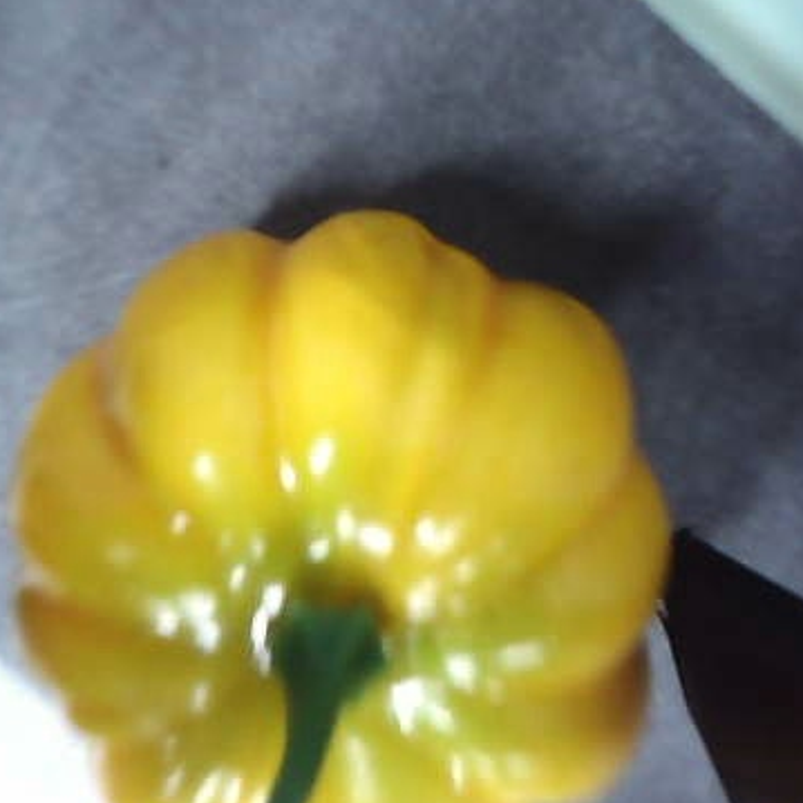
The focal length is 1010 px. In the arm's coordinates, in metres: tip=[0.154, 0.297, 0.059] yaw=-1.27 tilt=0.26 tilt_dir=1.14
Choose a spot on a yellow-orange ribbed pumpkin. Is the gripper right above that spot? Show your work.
Yellow-orange ribbed pumpkin: at (338, 511)
Spot straight below the gripper: (318, 570)
Offset right in the image: about 0.004 m
Offset up in the image: about 0.013 m
Image right, in the arm's axes = (cos(yaw), sin(yaw)) = (cos(-1.27), sin(-1.27)) = (0.296, -0.955)
Image up, in the arm's axes = (-sin(yaw), cos(yaw)) = (0.955, 0.296)
Move = offset right * image right + offset up * image up = 0.004 * (0.296, -0.955) + 0.013 * (0.955, 0.296) = (0.014, 0.000) m
New position = tip + move = (0.154, 0.297) + (0.014, 0.000) = (0.168, 0.297) m
Length of the move = sqrt(0.014^2 + 0.000^2) = 0.014 m
Lined up (within 0.02 m)? 0.014 < 0.02, so yes
